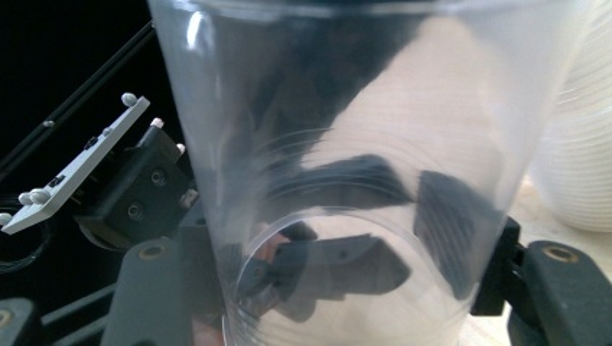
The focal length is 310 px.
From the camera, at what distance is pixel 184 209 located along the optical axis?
0.590 ft

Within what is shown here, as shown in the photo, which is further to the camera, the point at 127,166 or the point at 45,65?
the point at 45,65

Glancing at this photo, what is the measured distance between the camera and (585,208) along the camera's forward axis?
0.583 feet

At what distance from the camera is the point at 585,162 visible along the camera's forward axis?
155 mm

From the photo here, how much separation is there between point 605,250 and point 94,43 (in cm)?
88.5

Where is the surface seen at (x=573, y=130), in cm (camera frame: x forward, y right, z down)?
(14.6, 12.6, -2.0)

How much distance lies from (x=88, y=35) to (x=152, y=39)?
5.10 inches

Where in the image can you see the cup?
(347, 166)

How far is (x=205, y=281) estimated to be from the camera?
7.3 centimetres

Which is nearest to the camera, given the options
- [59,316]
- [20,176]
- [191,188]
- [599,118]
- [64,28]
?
[59,316]

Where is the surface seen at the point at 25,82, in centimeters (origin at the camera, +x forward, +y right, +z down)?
(62.1, -55.8, -17.9)

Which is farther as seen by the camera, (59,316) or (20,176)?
(20,176)

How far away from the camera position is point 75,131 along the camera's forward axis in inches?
25.87

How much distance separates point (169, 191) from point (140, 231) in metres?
0.027

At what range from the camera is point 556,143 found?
15.6 centimetres

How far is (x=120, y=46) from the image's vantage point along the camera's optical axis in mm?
721

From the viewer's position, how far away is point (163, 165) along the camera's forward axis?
17.5 cm

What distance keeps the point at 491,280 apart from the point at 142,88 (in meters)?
0.823
